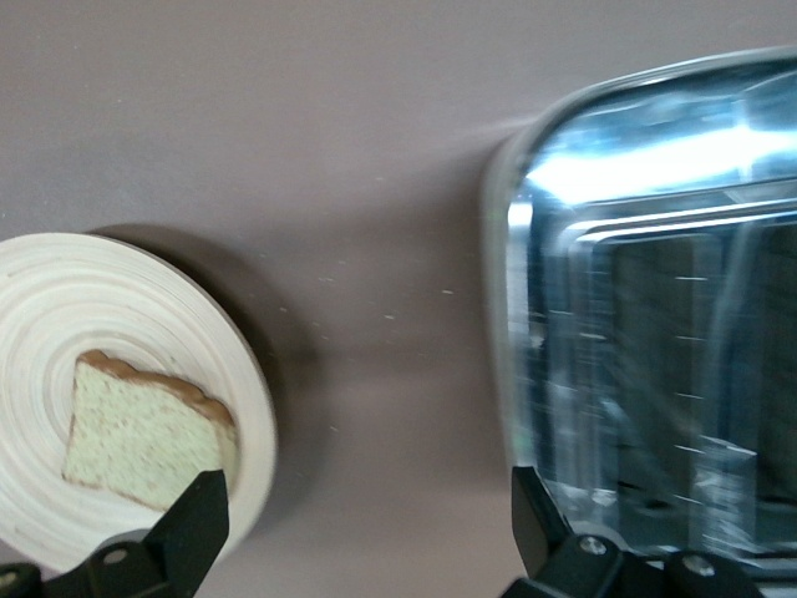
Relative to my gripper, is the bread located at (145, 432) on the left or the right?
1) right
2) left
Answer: 2
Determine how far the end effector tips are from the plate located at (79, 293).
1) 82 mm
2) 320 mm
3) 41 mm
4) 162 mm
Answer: 2
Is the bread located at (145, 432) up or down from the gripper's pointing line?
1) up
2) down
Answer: 2
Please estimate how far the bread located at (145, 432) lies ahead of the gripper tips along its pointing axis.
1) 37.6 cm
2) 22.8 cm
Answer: 2
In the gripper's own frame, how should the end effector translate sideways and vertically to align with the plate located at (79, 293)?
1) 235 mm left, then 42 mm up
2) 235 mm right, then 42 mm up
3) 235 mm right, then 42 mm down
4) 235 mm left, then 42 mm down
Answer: 1
